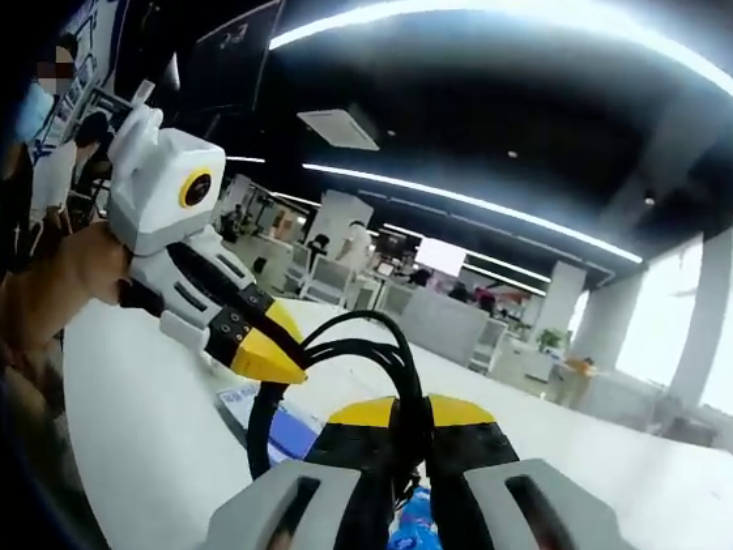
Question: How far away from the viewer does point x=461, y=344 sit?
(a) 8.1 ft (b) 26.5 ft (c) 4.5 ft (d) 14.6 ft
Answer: c

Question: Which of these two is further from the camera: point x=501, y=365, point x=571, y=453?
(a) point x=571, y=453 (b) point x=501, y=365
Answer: b

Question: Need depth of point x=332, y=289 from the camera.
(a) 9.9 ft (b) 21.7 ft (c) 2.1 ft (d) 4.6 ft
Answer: a

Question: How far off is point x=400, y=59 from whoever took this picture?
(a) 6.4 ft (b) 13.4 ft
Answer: a

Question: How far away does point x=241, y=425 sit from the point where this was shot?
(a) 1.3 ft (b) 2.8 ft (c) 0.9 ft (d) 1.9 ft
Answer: c

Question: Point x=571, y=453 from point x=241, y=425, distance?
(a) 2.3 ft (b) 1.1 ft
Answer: a

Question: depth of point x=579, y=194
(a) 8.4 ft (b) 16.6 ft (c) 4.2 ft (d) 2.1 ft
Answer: a

